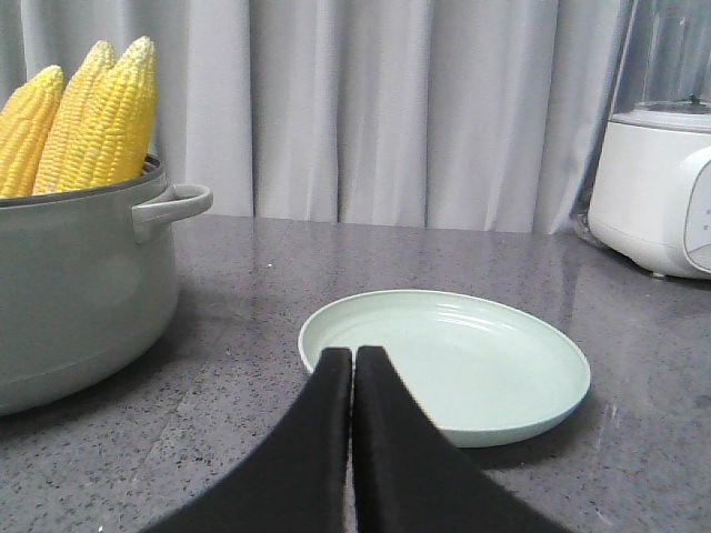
How far above or below the gripper's pointing line is the corn at (30, 108) in the wrist camera image in centimeters?
up by 2.1 cm

Tell me whether the jaws would still fall short of the pale green plate at (490, 371) once pushed 50 cm along their axis. (yes/no)
no

Going 16 cm along the direction the fingers point: short of the corn at (30, 108) still? (yes/no)
yes

